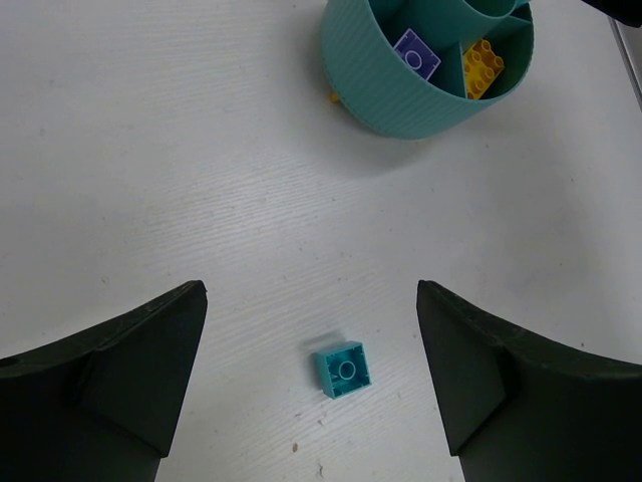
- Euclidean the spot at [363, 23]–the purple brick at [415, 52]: 1.6 inches
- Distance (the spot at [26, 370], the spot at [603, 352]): 19.8 inches
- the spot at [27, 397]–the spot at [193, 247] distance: 8.5 inches
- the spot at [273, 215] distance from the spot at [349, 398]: 6.0 inches
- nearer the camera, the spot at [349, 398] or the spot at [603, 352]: the spot at [349, 398]
